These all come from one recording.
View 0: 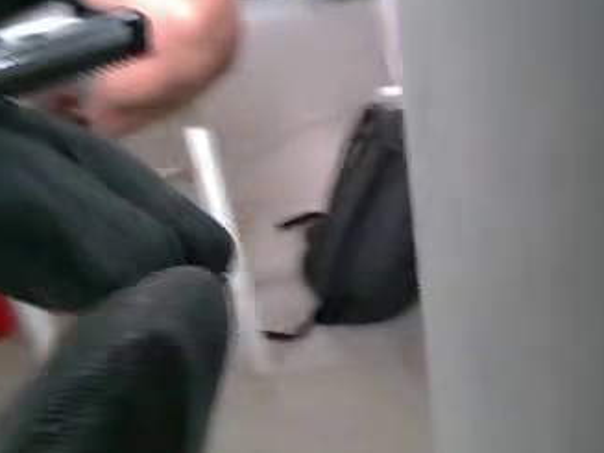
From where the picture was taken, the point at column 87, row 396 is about 77 millimetres away.
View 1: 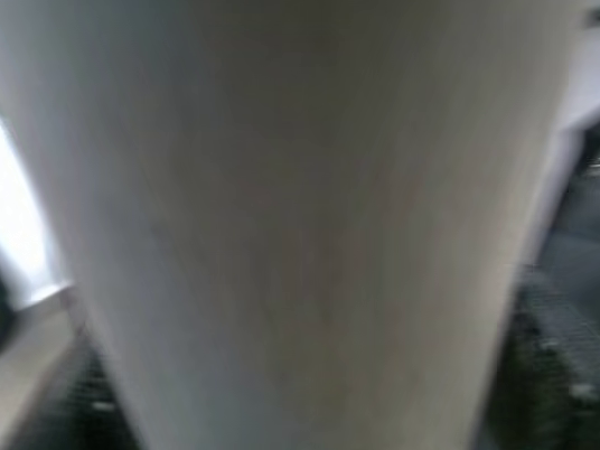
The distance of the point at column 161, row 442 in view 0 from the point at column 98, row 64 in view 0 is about 163 millimetres.
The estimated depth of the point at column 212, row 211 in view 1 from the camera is 37 millimetres.
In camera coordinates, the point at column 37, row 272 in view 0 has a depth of 159 millimetres.
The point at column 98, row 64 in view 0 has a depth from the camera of 219 millimetres.
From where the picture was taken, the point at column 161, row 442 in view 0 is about 76 millimetres away.
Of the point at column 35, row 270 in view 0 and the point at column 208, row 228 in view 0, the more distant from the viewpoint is the point at column 208, row 228 in view 0.
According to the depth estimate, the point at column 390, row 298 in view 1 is 42 millimetres from the camera.
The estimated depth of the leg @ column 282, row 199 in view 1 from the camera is 36 millimetres.
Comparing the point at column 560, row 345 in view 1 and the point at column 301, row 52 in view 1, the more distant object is the point at column 560, row 345 in view 1.
